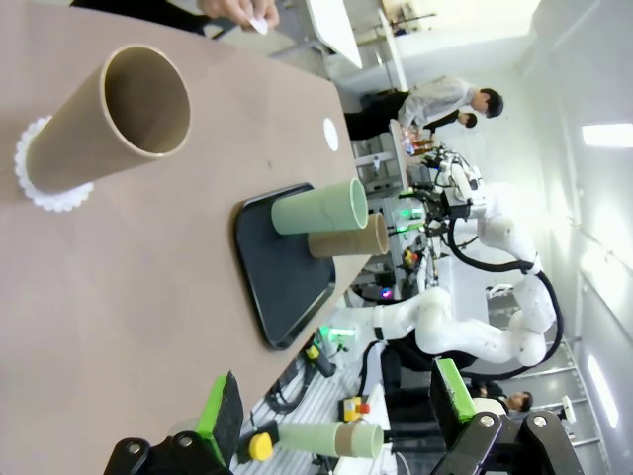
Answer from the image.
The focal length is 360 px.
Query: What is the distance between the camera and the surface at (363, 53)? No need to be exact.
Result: 3.7 meters
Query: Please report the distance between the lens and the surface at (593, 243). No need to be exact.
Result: 3.0 meters
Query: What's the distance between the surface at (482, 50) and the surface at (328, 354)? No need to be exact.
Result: 4.0 meters
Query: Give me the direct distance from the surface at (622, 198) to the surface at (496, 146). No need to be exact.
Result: 2.3 meters
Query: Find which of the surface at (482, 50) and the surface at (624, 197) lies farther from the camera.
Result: The surface at (482, 50)
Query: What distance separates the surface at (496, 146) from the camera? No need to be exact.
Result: 4.5 meters
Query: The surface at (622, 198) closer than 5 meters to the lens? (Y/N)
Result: Y
